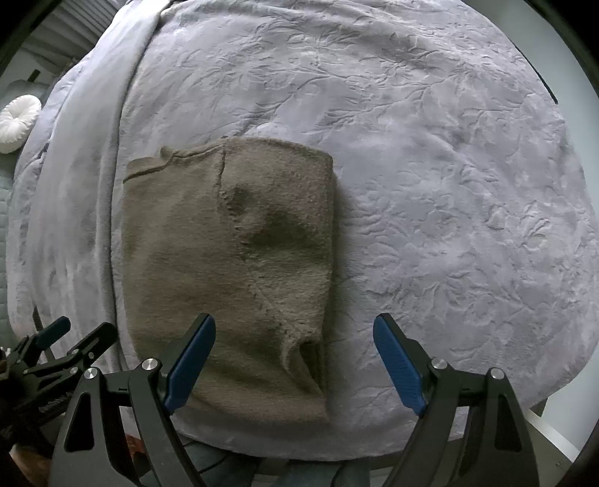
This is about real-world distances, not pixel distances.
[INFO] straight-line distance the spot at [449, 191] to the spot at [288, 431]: 0.275 metres
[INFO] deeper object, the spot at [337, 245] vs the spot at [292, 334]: The spot at [337, 245]
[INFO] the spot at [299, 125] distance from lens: 0.195 metres
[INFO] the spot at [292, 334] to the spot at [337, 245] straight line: 0.082 metres
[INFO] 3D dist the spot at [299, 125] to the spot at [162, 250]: 0.176 metres
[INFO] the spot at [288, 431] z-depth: 0.175 metres
